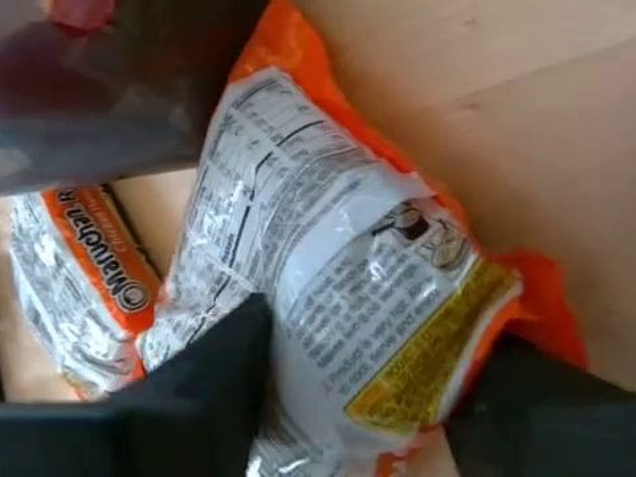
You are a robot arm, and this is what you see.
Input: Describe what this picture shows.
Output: Two orange and white plastic food packets, one labelled Maruchan, lie on a light wooden surface beside a dark, shiny object, with blurry dark gripper fingers at the bottom edge.
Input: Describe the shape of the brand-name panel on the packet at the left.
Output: A long, straight band.
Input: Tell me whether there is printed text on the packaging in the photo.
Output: Yes, the packaging has printed text on it.
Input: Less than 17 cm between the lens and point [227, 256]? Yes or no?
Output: Yes.
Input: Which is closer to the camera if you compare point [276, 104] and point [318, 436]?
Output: point [318, 436]
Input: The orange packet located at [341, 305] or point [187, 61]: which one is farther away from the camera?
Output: point [187, 61]
